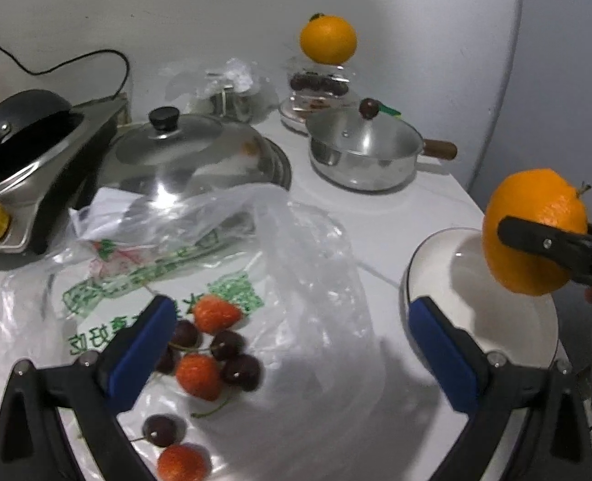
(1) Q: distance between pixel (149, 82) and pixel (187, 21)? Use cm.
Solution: 16.1 centimetres
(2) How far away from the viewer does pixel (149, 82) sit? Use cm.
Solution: 48.1 centimetres
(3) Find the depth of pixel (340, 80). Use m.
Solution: 0.427 metres
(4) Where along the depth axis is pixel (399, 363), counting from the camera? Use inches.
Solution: 8.1 inches
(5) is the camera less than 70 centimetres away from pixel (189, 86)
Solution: Yes
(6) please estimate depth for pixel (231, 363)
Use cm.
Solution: 18.3 centimetres
